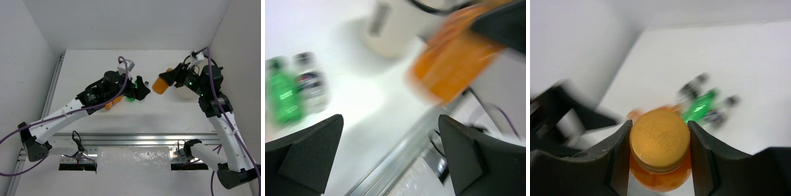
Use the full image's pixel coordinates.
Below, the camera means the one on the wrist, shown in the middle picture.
The Euclidean distance from the gripper fingertips to the small green plastic bottle at x=283, y=96 is 32.2 cm.
